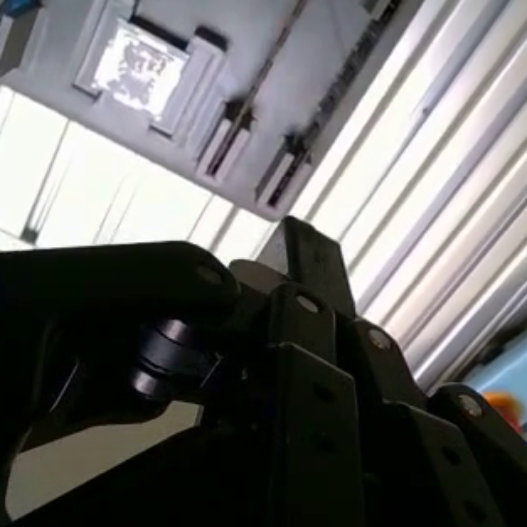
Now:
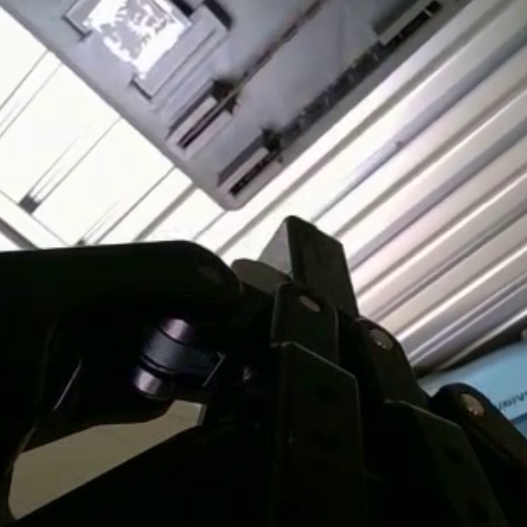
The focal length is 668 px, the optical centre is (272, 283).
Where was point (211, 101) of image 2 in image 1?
[226, 123]
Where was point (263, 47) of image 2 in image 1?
[262, 58]
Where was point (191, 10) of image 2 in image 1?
[185, 44]
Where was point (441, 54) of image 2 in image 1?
[444, 9]
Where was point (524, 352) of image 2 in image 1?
out of view
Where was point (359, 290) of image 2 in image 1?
[426, 265]
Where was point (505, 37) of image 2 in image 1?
out of view
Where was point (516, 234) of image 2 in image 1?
out of view
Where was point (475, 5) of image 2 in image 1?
out of view
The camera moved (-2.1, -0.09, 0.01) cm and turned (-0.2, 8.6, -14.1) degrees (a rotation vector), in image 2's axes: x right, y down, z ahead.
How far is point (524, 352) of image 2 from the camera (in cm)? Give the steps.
Same point in image 1: out of view, so can't triangulate
Depth ≈ 38.6 cm
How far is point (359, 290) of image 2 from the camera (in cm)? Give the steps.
Same point in image 1: (426, 265)
Lens distortion: small
With the camera's turn undone = (426, 265) rotated by (0.2, -8.6, 14.1) degrees = (324, 288)
Parallax in x = 324 − 359 = -35 px
Pixels from centre = 324 − 272 = 52 px
Depth = (focal length × move right − pixels from centre × move ahead) ÷ parallax = (668 × (-2.1) − 52 × 0.01) ÷ (-35) = (-1402.8 − 0.52) ÷ (-35) = -1403.32 ÷ (-35) = 40.1 cm
